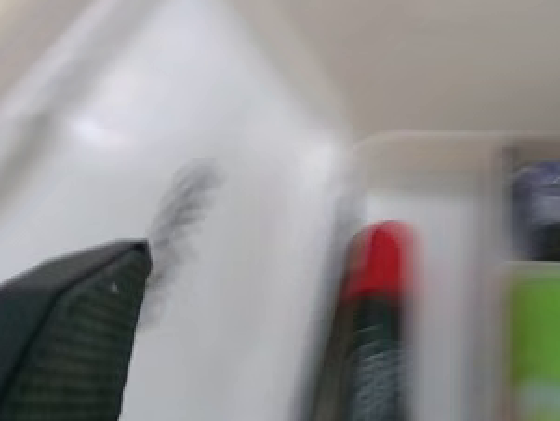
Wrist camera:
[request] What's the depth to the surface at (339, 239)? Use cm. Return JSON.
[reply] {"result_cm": 21.9}
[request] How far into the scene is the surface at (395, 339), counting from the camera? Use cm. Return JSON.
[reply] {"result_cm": 18.1}
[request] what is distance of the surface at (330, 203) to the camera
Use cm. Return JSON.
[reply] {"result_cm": 22.7}
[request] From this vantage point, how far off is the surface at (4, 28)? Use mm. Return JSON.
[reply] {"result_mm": 375}
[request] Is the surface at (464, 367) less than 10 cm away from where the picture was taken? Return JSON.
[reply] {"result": false}
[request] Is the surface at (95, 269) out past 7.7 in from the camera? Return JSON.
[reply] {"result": false}
